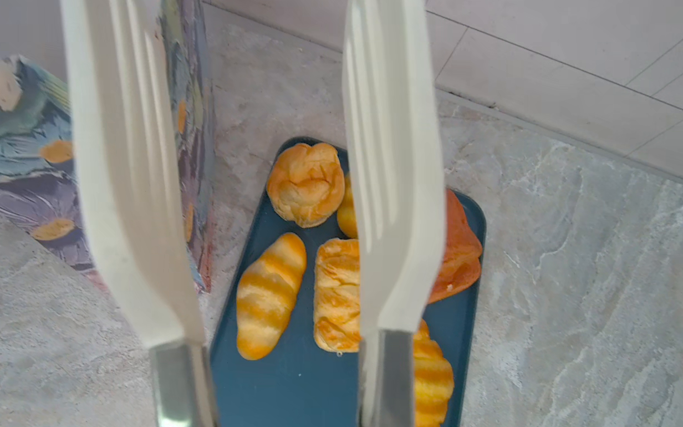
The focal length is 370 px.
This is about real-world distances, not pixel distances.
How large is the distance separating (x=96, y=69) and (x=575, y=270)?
57.6 centimetres

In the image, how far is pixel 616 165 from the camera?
0.603 m

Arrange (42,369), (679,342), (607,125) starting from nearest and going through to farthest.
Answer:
(42,369)
(679,342)
(607,125)

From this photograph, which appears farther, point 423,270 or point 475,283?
point 475,283

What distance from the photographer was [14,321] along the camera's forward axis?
0.318 m

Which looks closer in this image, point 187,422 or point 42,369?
point 187,422

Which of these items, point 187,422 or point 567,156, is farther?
point 567,156

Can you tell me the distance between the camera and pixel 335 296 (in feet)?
1.187

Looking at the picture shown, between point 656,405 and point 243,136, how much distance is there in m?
0.584

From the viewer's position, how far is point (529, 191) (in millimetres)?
547

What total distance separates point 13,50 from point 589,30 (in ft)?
1.821

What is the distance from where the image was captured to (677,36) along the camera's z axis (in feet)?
1.620

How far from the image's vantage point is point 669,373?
1.628ft

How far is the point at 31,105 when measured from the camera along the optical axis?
0.156 m

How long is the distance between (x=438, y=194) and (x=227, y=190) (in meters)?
0.393

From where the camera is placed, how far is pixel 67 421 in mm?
298

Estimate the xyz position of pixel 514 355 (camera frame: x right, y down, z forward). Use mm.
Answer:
(199, 160, 448)

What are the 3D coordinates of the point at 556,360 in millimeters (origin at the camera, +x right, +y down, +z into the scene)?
(252, 167, 461)

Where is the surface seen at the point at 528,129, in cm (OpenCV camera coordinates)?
(25.5, -10.1, 58.8)

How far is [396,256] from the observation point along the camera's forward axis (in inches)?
2.75

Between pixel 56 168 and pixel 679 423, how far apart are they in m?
0.676

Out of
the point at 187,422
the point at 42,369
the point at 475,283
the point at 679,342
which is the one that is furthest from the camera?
the point at 679,342

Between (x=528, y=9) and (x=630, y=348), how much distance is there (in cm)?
39.7
